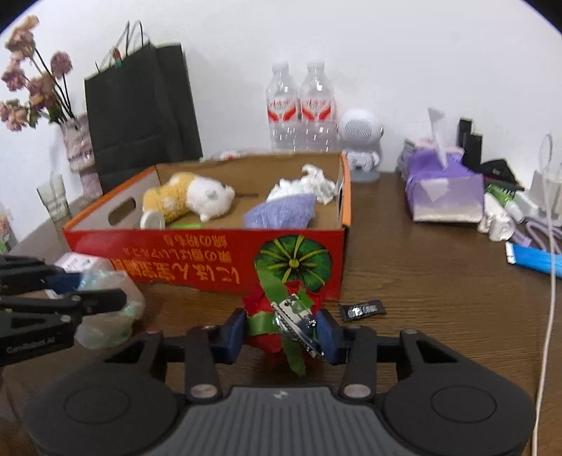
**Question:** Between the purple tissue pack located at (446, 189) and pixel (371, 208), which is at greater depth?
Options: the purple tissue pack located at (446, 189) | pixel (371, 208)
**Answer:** pixel (371, 208)

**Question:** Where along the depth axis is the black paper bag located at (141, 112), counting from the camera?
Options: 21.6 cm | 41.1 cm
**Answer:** 41.1 cm

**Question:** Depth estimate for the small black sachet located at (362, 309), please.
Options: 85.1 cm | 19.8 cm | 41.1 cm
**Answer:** 19.8 cm

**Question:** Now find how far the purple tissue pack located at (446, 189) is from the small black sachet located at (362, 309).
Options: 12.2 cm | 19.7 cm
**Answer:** 19.7 cm

